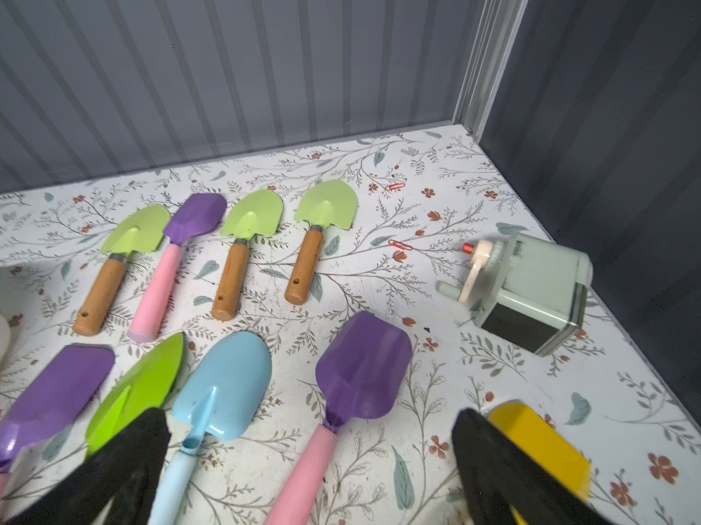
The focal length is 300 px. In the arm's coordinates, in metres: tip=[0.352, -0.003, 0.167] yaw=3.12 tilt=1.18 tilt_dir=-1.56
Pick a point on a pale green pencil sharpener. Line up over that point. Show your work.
Pale green pencil sharpener: pixel (529, 307)
Going straight down, the gripper lands at: (331, 486)
Error right in the image: about 0.155 m
Error up in the image: about 0.098 m
Image right, in the arm's axes = (cos(yaw), sin(yaw)) = (cos(3.12), sin(3.12)) = (-1.000, 0.022)
Image up, in the arm's axes = (-sin(yaw), cos(yaw)) = (-0.022, -1.000)
Move = error right * image right + error up * image up = 0.155 * (-1.000, 0.022) + 0.098 * (-0.022, -1.000) = (-0.157, -0.095) m
Target = tip + move = (0.352, -0.003) + (-0.157, -0.095) = (0.195, -0.098) m
Distance to move = sqrt((-0.157)^2 + (-0.095)^2) = 0.184 m
Lined up before the move (within 0.02 m)? 0.184 >= 0.02, so no
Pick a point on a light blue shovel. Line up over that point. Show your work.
Light blue shovel: pixel (216, 403)
Going straight down, the gripper lands at: (331, 486)
Error right in the image: about -0.091 m
Error up in the image: about 0.049 m
Image right, in the arm's axes = (cos(yaw), sin(yaw)) = (cos(3.12), sin(3.12)) = (-1.000, 0.022)
Image up, in the arm's axes = (-sin(yaw), cos(yaw)) = (-0.022, -1.000)
Move = error right * image right + error up * image up = -0.091 * (-1.000, 0.022) + 0.049 * (-0.022, -1.000) = (0.090, -0.051) m
Target = tip + move = (0.352, -0.003) + (0.090, -0.051) = (0.442, -0.054) m
Distance to move = sqrt(0.090^2 + (-0.051)^2) = 0.103 m
Lined up before the move (within 0.02 m)? 0.103 >= 0.02, so no
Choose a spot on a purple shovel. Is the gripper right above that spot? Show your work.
Purple shovel: pixel (196, 219)
Going straight down, the gripper lands at: (331, 486)
Error right in the image: about -0.156 m
Error up in the image: about 0.244 m
Image right, in the arm's axes = (cos(yaw), sin(yaw)) = (cos(3.12), sin(3.12)) = (-1.000, 0.022)
Image up, in the arm's axes = (-sin(yaw), cos(yaw)) = (-0.022, -1.000)
Move = error right * image right + error up * image up = -0.156 * (-1.000, 0.022) + 0.244 * (-0.022, -1.000) = (0.151, -0.247) m
Target = tip + move = (0.352, -0.003) + (0.151, -0.247) = (0.503, -0.250) m
Distance to move = sqrt(0.151^2 + (-0.247)^2) = 0.289 m
Lined up (within 0.02 m)? 0.289 >= 0.02, so no
